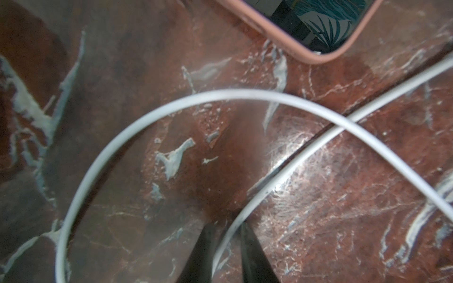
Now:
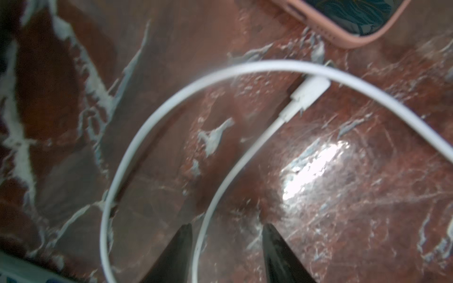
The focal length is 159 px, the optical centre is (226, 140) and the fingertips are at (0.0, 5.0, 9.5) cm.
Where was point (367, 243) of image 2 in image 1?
[334, 255]
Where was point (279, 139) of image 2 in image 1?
[244, 159]
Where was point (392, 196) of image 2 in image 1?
[357, 210]
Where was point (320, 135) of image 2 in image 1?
[286, 153]
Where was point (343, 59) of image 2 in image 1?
[307, 75]
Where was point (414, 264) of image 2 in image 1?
[376, 270]
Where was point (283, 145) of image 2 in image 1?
[248, 165]
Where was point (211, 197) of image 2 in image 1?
[176, 220]
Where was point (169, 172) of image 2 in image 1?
[127, 197]
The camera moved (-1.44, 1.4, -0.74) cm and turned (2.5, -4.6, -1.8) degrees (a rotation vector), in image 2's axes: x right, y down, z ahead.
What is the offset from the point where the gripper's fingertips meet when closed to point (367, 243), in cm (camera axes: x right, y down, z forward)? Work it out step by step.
In image 1: (334, 255)
Lens distortion: small
Corrected for the turn = (334, 255) rotated by (-2.5, 4.6, 1.8) degrees = (354, 277)
Shift in y = 277 - 243 = 34 px
Pixels from centre = 277 - 140 = 137 px
Depth = (focal length * move down - pixels from centre * move ahead) / shift = (159 * 1.4 - 137 * (-0.74)) / 34 = (222.6 - (-101.38)) / 34 = 323.98 / 34 = 9.5 cm
Right of the camera: about 8.5 cm
Down from the camera: about 5.8 cm
Offset = (right, down, depth) - fingertips = (8.5, 5.8, 9.5) - (0.0, 5.0, 9.5) = (8.5, 0.8, 0.0) cm
Would closing now pinch that exact spot? no
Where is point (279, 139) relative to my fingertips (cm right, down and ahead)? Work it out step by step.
In image 1: (244, 159)
Lens distortion: small
Corrected for the turn = (244, 159) rotated by (-2.5, 4.6, 1.8) degrees = (257, 167)
Shift in y = 167 - 139 = 28 px
Pixels from centre = 167 - 140 = 27 px
Depth = (focal length * move down - pixels from centre * move ahead) / shift = (159 * 1.4 - 27 * (-0.74)) / 28 = (222.6 - (-19.98)) / 28 = 242.58 / 28 = 8.7 cm
Right of the camera = (x - centre x) * depth / focal length = (279 - 226) * 8.7 / 159 = 2.9 cm
Down from the camera = (y - centre y) * depth / focal length = (139 - 140) * 8.7 / 159 = -0.1 cm
Offset = (right, down, depth) - fingertips = (2.9, -0.1, 8.7) - (0.0, 5.0, 9.5) = (2.9, -5.1, -0.8) cm
Would closing now pinch that exact spot? no
